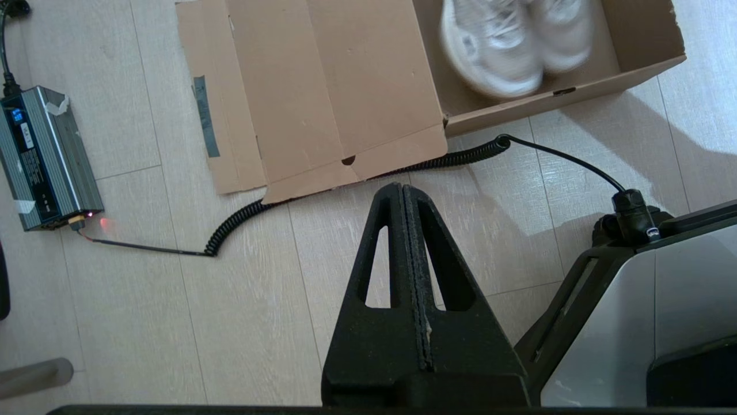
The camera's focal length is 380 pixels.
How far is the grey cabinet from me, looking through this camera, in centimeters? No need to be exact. not in the image
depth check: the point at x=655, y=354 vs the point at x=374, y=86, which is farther point at x=374, y=86
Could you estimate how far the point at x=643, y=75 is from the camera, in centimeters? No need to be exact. 51
